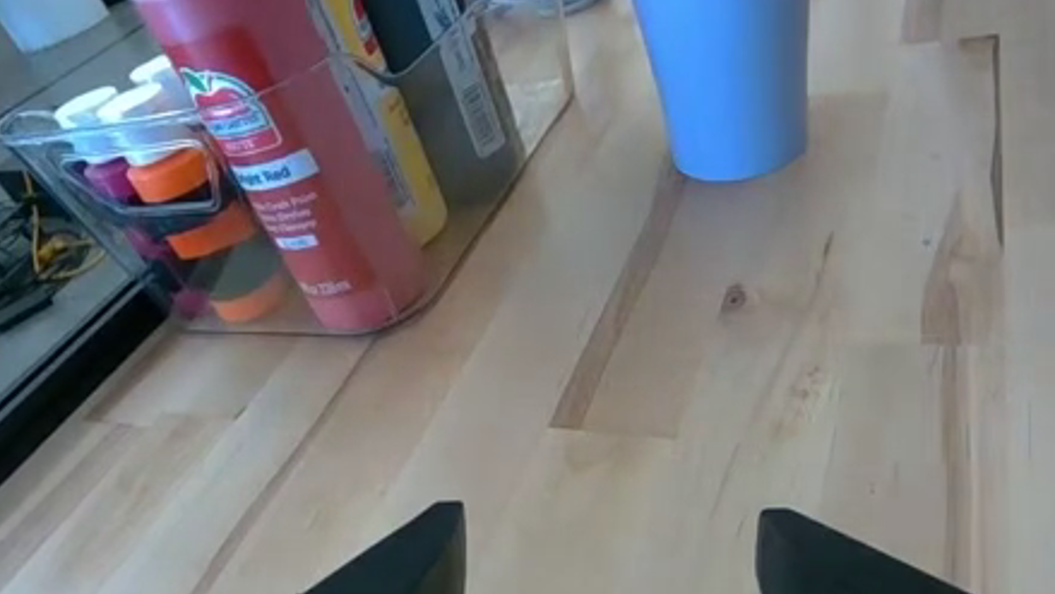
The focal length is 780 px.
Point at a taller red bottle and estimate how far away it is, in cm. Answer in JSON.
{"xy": [224, 8], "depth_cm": 23.1}
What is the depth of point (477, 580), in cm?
22.1
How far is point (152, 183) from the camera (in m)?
0.287
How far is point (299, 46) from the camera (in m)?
0.250
